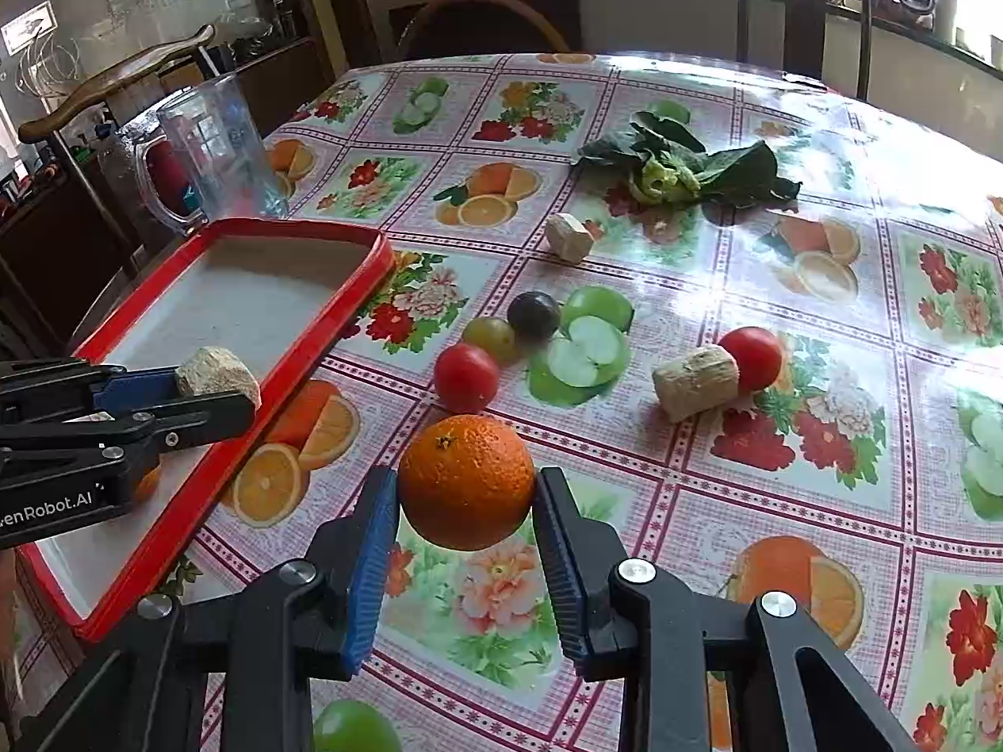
If a gripper meant to grasp the rightmost of the tomato at (756,350) or the orange at (465,475) in the image slipped onto the other one, which did it end up grasping?
a: the tomato
b: the orange
b
Compared with the orange at (465,475), which side edge of the frame is the tomato at (756,350) farther from, left or right?
a: right
b: left
b
To push the beige chunk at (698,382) off the farther of the photo's left and right edges, which side of it do I poke, left or right?
a: left
b: right
b
